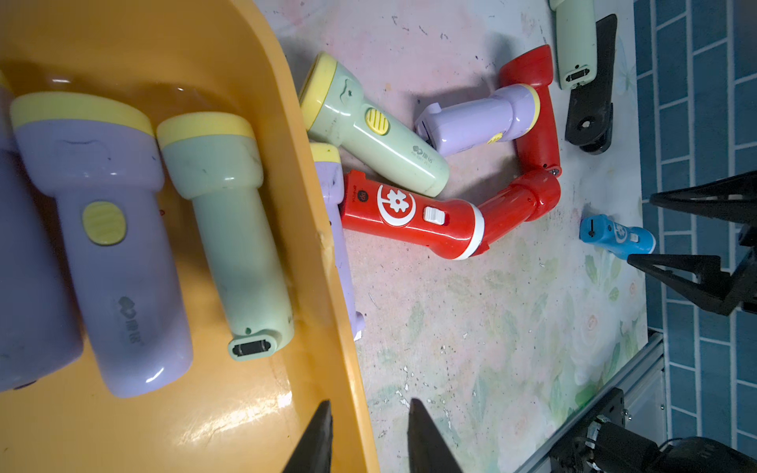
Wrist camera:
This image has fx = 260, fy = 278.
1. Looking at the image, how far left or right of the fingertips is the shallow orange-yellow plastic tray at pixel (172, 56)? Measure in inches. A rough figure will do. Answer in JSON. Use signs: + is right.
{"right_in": -4}
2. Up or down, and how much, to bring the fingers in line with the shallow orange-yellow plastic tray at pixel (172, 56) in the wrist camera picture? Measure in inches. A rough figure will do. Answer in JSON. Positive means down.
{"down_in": -4}
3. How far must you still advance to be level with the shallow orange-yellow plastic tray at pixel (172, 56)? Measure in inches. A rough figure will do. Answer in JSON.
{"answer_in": 4}
